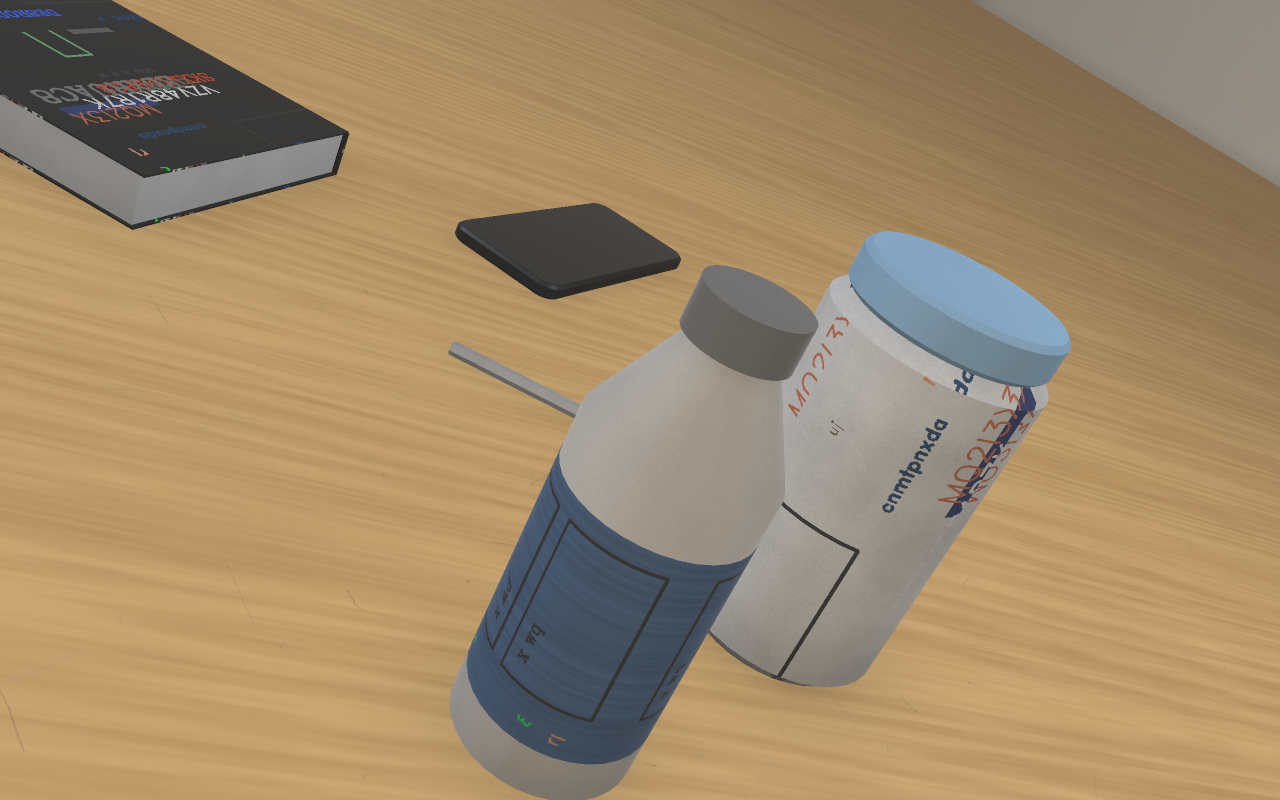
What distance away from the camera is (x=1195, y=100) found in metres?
3.478

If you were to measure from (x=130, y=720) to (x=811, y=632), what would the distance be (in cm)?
20.4

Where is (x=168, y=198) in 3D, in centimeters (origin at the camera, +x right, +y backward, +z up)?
(-19.8, -48.8, 8.5)

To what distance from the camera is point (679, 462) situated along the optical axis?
0.266m

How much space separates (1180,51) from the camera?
3588 mm

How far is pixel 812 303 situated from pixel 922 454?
405mm

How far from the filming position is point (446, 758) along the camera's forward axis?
309 mm

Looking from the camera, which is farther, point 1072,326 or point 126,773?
point 1072,326

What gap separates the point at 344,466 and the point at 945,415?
20.0cm

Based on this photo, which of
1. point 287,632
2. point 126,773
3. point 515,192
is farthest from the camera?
point 515,192

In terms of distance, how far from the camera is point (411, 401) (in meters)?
0.450

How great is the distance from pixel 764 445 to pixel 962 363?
0.301ft

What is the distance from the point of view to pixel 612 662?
28.8 centimetres

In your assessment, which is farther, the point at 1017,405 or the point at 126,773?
the point at 1017,405

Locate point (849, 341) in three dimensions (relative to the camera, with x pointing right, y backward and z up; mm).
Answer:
(63, -349, 18)

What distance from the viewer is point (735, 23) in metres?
1.617

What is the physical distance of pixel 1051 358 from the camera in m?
0.342
